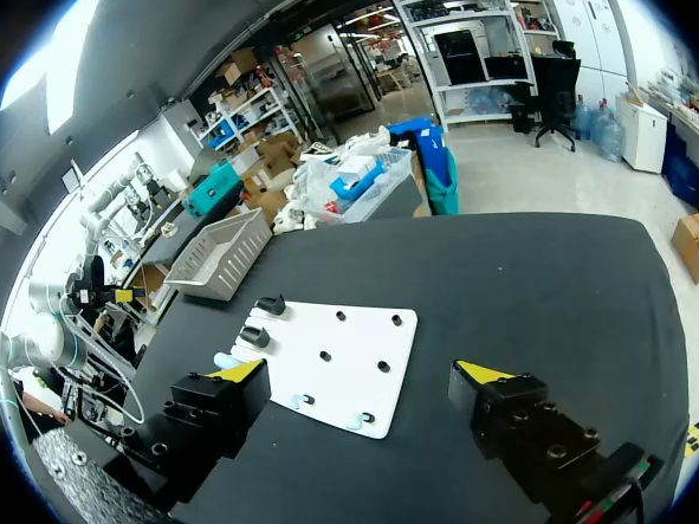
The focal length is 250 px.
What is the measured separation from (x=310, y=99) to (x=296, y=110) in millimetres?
395

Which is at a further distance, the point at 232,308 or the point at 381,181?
the point at 381,181

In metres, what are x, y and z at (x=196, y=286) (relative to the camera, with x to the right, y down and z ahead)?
(-0.356, 0.054, 0.502)

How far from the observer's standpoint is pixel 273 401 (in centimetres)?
29.0

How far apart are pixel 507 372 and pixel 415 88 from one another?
6235 millimetres

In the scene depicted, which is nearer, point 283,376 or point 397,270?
point 283,376

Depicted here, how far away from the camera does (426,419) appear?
0.206 m

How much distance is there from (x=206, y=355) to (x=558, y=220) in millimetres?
680

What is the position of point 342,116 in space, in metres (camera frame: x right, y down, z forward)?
(-0.184, -3.200, 4.816)

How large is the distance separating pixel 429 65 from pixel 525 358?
3.130 meters

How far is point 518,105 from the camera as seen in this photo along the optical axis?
1.791 m

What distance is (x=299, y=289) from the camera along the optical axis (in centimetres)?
43.1

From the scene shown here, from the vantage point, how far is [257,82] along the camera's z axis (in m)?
2.661

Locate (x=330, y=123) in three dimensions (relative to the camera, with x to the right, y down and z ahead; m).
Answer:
(-0.325, -2.249, 3.601)

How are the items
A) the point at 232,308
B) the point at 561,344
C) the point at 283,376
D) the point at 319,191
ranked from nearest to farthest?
1. the point at 561,344
2. the point at 283,376
3. the point at 232,308
4. the point at 319,191

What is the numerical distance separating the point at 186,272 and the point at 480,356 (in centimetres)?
82.4

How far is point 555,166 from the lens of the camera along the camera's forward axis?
140.6 centimetres

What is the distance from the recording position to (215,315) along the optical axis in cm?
49.9

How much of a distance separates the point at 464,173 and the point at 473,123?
130.9cm

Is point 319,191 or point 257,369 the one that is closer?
point 257,369

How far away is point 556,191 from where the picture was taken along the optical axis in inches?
49.26

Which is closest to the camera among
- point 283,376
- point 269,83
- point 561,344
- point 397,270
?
point 561,344

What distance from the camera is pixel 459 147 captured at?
214.8 cm
